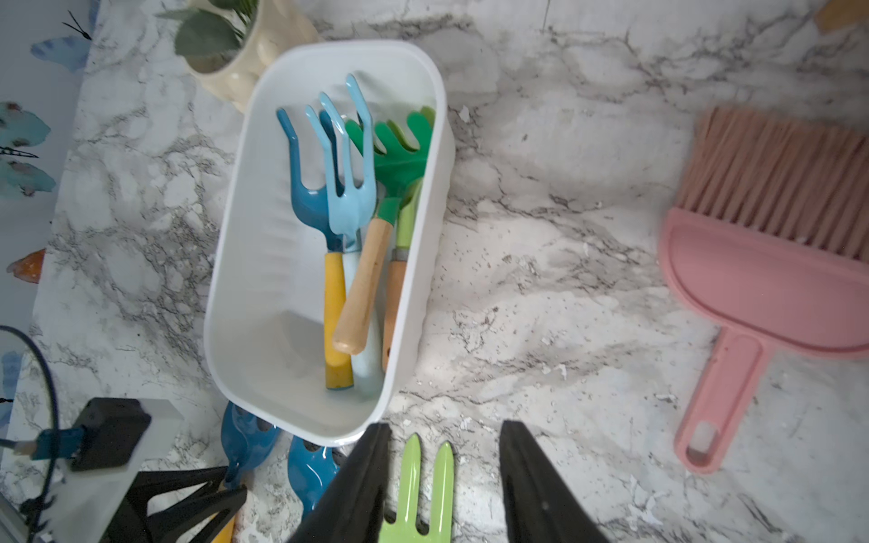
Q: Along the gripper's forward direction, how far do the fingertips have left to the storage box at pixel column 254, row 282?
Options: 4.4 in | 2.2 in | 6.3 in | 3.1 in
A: 6.3 in
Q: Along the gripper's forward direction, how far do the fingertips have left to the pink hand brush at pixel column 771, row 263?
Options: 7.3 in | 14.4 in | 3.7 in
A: 3.7 in
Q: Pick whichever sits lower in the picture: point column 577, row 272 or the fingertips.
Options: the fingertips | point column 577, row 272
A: the fingertips
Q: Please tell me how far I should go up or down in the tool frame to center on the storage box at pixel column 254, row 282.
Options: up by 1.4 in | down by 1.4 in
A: down by 1.4 in
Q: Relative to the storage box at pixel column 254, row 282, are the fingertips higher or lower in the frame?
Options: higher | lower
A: lower
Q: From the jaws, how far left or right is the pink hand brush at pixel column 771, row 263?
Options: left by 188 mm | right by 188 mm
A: right by 188 mm
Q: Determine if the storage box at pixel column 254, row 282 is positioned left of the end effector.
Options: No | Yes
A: Yes
